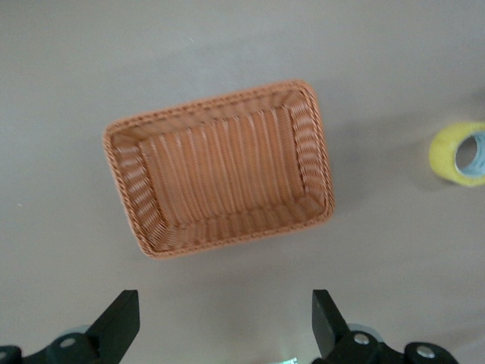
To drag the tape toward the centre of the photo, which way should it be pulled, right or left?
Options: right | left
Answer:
left
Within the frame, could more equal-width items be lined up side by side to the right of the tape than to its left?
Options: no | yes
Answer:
no
